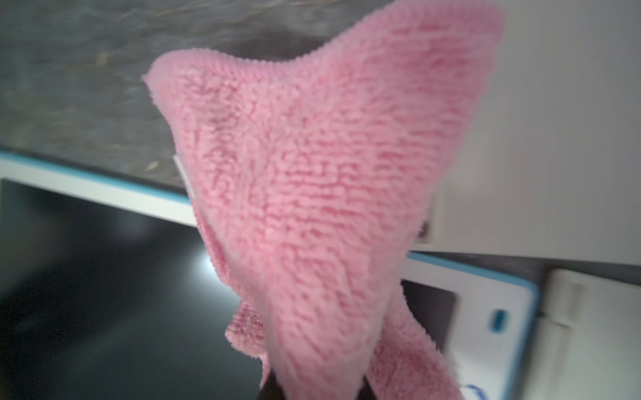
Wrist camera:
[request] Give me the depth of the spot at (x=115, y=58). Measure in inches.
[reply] About 4.3 inches.
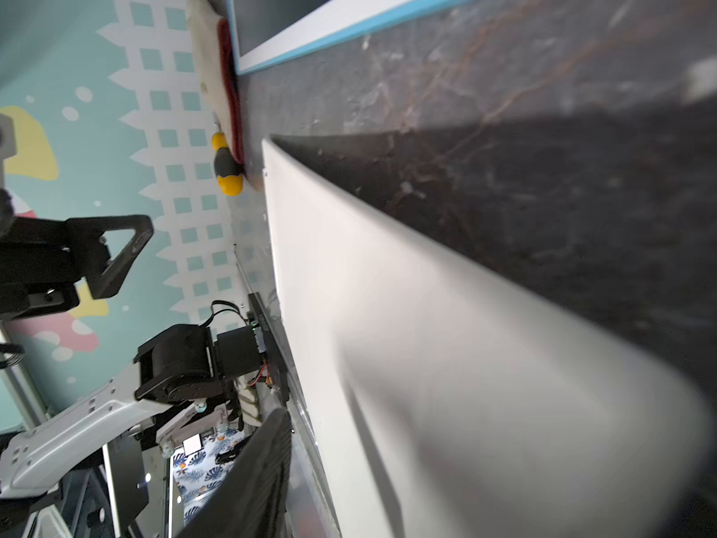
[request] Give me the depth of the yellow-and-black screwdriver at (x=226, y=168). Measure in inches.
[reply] About 14.2 inches.
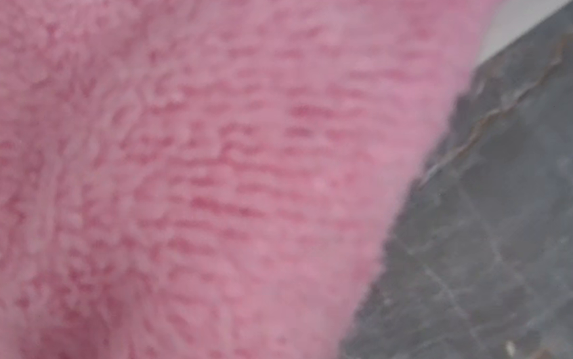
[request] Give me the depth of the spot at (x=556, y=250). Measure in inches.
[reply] About 4.7 inches.
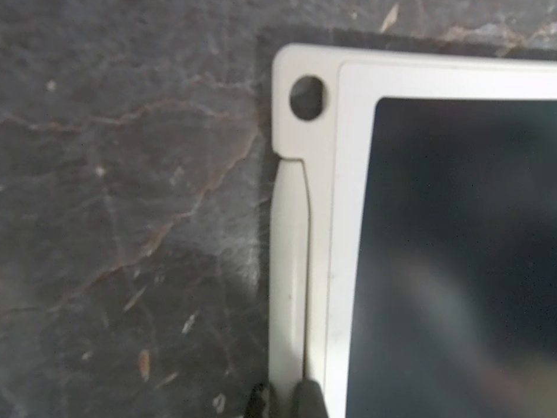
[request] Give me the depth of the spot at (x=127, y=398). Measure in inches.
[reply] About 3.4 inches.
